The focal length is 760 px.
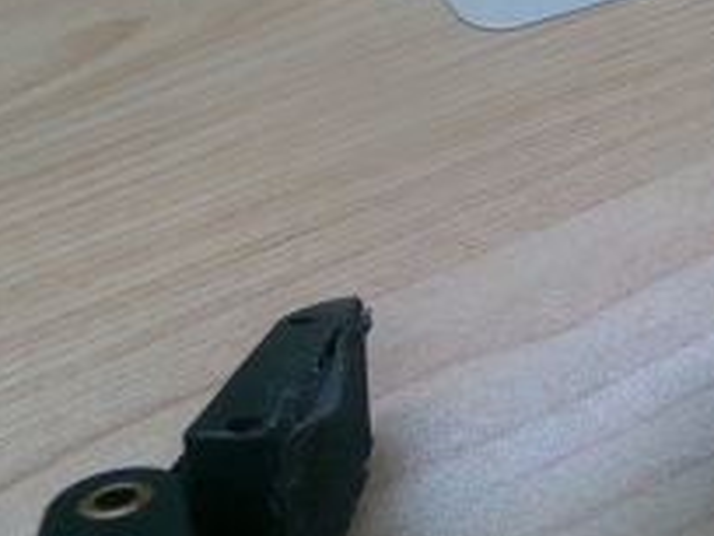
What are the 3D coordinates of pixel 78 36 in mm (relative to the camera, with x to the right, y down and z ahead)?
(-57, -48, 177)

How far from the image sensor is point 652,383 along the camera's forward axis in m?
0.105

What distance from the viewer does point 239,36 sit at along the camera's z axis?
0.171 m

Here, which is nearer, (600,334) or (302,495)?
(302,495)

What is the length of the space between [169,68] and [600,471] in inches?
4.67

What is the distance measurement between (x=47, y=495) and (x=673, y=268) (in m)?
0.098

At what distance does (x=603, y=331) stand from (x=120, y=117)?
0.334 feet

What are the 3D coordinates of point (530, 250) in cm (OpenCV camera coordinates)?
(2.9, -0.3, 12.4)

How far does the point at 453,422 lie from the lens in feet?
0.352

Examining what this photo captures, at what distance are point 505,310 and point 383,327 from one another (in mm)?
19

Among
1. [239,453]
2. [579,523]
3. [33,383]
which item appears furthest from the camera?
[33,383]

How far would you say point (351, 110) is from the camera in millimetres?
152

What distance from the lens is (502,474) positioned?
10.1cm

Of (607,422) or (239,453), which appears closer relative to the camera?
(239,453)

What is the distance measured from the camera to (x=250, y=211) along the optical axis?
13.9cm

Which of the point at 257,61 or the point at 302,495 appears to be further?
the point at 257,61

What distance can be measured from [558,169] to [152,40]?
92 millimetres

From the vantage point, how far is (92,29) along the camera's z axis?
0.178 m

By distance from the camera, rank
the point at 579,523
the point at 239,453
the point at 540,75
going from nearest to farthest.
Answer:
1. the point at 239,453
2. the point at 579,523
3. the point at 540,75

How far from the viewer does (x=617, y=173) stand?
0.132 meters

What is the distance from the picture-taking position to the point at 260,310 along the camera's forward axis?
0.125 meters

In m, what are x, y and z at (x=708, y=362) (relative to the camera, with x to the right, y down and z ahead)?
(0.052, 0.014, 0.106)

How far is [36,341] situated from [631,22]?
129mm
